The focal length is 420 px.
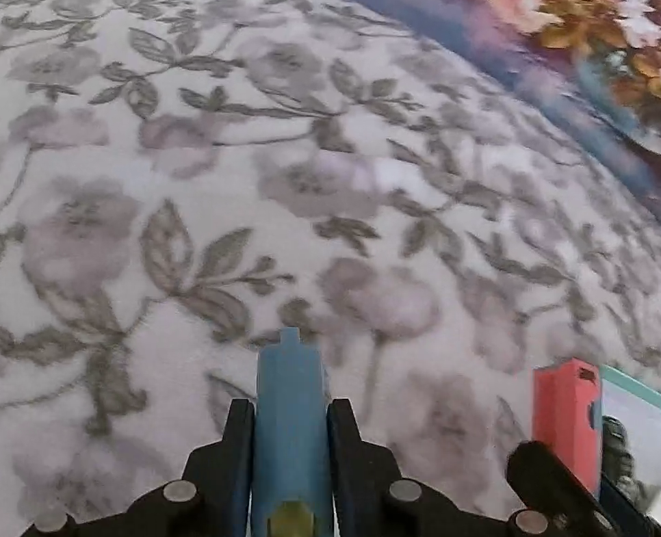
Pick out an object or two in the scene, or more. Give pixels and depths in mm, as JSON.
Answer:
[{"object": "small blue toy knife", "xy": [291, 436], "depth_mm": 99}, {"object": "floral cloth", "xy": [82, 176], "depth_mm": 194}]

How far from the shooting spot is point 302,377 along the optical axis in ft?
0.38

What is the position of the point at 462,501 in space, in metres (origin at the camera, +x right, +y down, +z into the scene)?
(0.070, 0.116, 0.182)

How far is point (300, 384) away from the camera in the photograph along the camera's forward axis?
113mm

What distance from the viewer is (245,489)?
88 millimetres

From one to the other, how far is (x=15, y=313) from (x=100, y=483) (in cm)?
8.8

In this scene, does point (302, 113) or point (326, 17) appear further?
point (326, 17)

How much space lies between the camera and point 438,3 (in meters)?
0.35

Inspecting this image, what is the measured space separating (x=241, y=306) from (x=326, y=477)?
0.11 meters

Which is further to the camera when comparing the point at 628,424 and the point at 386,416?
the point at 628,424

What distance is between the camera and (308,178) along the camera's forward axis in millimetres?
238

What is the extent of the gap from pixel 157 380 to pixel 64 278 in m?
0.07

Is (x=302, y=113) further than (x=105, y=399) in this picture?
Yes

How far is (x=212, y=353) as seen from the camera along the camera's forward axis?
17.8cm

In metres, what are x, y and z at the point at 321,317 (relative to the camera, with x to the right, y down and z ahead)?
(-0.004, 0.023, 0.203)

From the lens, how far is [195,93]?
24.5 centimetres

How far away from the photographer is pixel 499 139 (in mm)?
326

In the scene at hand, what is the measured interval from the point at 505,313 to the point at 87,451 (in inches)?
9.28
